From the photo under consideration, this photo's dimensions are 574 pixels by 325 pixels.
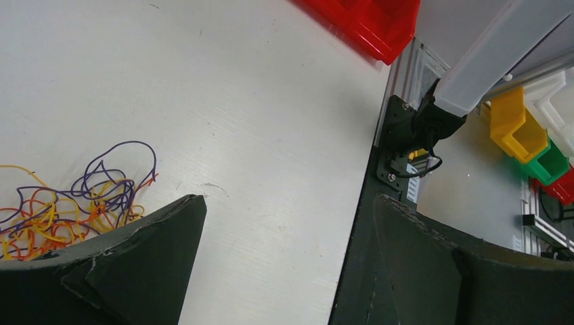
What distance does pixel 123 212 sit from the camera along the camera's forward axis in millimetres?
327

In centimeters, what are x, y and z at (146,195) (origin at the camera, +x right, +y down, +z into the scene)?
(-17.1, 3.6, 34.5)

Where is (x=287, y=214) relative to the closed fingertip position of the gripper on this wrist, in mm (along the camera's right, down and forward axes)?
(-4, 54, 278)

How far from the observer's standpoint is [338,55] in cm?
55.9

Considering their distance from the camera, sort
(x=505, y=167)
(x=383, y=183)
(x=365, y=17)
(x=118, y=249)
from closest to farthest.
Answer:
(x=118, y=249), (x=383, y=183), (x=365, y=17), (x=505, y=167)

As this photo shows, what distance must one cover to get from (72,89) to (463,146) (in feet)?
2.479

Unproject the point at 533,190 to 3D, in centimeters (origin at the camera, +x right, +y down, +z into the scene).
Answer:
(68.4, 7.2, 81.7)

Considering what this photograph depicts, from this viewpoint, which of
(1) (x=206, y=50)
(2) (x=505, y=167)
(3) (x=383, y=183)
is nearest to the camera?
(1) (x=206, y=50)

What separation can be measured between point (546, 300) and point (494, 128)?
84.1cm

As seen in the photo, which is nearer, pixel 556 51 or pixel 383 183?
pixel 383 183

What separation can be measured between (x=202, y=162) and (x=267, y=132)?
0.357 feet

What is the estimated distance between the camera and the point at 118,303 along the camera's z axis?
77mm

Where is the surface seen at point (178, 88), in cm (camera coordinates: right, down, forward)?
(-15.3, -10.4, 39.7)

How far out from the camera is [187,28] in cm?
42.5

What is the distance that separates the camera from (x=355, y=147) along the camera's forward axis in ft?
1.717

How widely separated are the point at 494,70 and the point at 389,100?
0.718 feet

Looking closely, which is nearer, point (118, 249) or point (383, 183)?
point (118, 249)

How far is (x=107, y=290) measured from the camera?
0.072 metres

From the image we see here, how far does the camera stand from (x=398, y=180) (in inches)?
21.72

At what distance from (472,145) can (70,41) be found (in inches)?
31.90

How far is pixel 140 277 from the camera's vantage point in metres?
0.087

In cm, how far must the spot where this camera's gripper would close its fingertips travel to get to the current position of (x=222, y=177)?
26.2

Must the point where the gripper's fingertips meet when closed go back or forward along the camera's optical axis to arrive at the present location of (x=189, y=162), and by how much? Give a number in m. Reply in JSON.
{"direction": "forward", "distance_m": 0.230}

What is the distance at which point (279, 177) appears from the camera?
0.436 metres

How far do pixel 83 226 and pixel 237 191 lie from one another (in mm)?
176

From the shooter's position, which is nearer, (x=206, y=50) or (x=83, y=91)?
(x=83, y=91)

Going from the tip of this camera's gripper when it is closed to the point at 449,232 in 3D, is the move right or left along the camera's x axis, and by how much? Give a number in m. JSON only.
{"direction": "right", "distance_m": 0.052}
